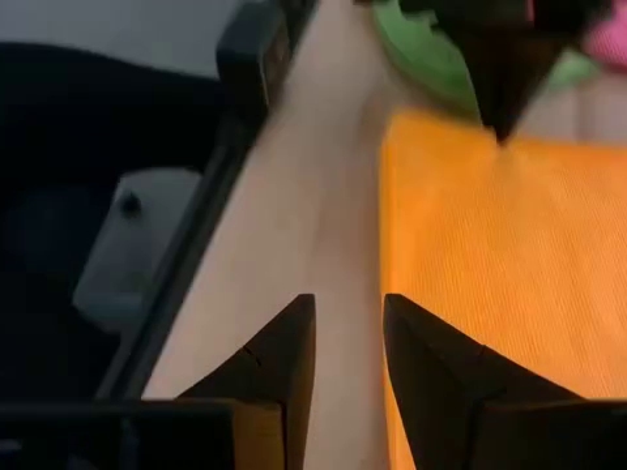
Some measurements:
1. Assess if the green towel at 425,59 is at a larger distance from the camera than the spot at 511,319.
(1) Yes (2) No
1
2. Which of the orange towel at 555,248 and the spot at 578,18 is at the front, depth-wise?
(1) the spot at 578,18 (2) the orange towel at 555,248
1
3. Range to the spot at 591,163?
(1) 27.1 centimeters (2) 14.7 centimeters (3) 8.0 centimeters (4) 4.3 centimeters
1
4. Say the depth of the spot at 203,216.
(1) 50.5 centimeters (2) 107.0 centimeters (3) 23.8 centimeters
3
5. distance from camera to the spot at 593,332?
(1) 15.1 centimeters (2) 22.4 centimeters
2
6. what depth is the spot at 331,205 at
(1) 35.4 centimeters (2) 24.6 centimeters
2
